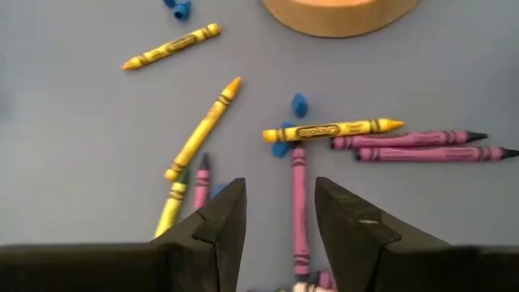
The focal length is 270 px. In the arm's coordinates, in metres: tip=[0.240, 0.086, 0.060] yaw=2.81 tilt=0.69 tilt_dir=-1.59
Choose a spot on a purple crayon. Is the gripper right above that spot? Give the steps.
Purple crayon: at (299, 203)
Spot straight below the gripper: (300, 203)
Error right in the picture ≈ -0.001 m
Error up in the picture ≈ 0.000 m
Picture right, in the arm's axes = (cos(yaw), sin(yaw)) = (cos(2.81), sin(2.81)) = (-0.946, 0.326)
Picture up, in the arm's axes = (-sin(yaw), cos(yaw)) = (-0.326, -0.946)
Move = error right × picture right + error up × picture up = -0.001 × (-0.946, 0.326) + 0.000 × (-0.326, -0.946) = (0.001, 0.000) m
New position = tip + move = (0.240, 0.086) + (0.001, 0.000) = (0.241, 0.086) m
Length of the move = √(0.001² + 0.000²) = 0.001 m
Lined up (within 0.02 m)? 0.001 < 0.02, so yes
